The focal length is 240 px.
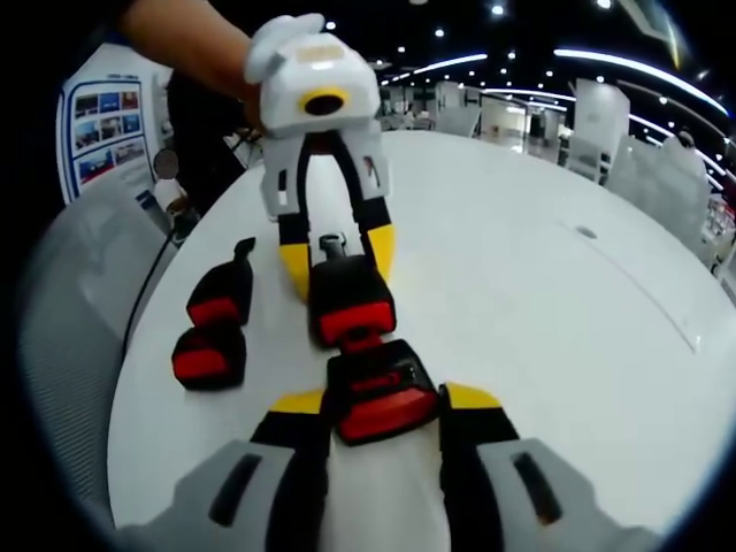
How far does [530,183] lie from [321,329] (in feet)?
1.793

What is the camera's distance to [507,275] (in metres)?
0.202

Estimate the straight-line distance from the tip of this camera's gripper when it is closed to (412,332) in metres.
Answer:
0.049

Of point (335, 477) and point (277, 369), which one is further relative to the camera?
point (277, 369)

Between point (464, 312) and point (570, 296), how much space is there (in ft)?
0.386

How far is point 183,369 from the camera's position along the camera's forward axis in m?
0.110

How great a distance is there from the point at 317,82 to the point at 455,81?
21.222 feet

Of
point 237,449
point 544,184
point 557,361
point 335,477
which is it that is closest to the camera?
point 237,449

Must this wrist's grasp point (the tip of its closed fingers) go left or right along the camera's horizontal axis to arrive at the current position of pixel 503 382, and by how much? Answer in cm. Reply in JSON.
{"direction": "right", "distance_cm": 7.4}

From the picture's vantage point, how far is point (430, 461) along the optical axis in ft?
0.310

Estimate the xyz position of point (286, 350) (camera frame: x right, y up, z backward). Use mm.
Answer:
(-60, -46, -153)

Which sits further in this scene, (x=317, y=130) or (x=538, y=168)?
(x=538, y=168)

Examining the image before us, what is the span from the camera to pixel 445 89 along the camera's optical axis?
4.280m

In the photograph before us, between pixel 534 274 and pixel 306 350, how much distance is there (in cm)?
21.3

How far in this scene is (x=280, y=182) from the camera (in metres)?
0.152

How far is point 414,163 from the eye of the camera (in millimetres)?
544

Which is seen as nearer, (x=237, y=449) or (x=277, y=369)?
(x=237, y=449)

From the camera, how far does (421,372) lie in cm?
10.7

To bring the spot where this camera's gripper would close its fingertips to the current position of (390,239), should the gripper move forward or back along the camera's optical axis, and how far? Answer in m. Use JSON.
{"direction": "forward", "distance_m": 0.054}

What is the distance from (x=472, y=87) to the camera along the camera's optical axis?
405.5 centimetres

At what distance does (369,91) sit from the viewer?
4.23 inches

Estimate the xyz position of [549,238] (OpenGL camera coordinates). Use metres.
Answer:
(0.224, 0.056, -0.251)

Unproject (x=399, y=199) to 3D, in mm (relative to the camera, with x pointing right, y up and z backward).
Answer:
(37, 125, -353)

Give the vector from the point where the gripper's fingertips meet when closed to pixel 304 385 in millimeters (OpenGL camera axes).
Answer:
(-47, -1, -7)

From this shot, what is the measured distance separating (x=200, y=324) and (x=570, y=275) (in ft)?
1.126

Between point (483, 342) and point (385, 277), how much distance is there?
0.284ft

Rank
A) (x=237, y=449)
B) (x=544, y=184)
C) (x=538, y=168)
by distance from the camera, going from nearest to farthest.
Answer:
(x=237, y=449) < (x=544, y=184) < (x=538, y=168)
